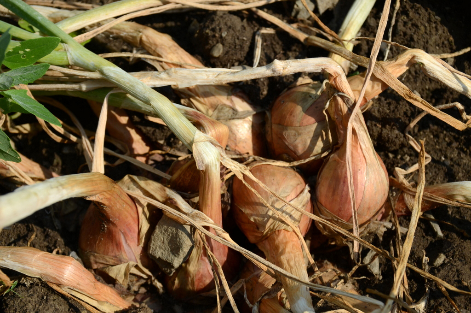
the point at [94, 263] distance to camera (mm): 254
depth of the onion bulb at pixel [361, 172] (mm): 232
camera range to the clump of soil at pixel [224, 39] (mm): 290
depth to the small rock at pixel [170, 245] (mm): 242
the point at [218, 103] depth value (mm): 274
